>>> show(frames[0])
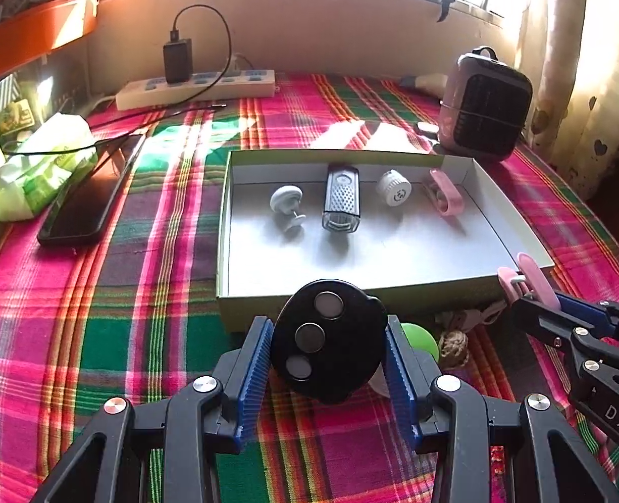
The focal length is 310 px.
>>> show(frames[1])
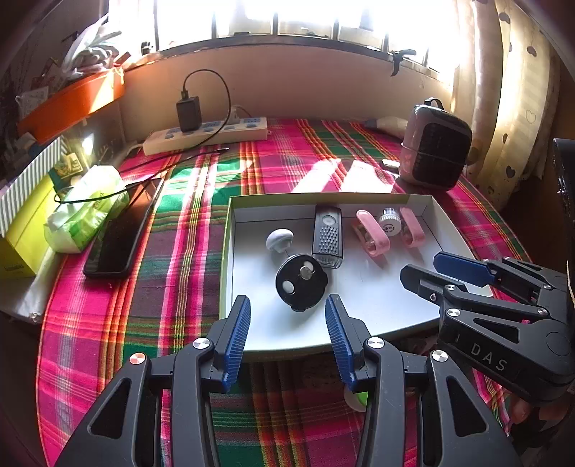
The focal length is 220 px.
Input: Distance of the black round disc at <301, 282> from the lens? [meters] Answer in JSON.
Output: {"result_m": 0.167}
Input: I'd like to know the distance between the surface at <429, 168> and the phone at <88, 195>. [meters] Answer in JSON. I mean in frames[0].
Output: {"result_m": 0.330}
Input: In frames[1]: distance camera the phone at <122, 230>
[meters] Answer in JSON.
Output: {"result_m": 0.213}
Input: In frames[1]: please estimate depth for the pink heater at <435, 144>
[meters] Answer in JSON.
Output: {"result_m": 0.242}
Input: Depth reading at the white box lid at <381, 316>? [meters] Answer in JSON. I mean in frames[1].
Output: {"result_m": 0.168}
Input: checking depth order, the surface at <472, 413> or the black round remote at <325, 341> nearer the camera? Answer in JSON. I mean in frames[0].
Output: {"result": "surface at <472, 413>"}
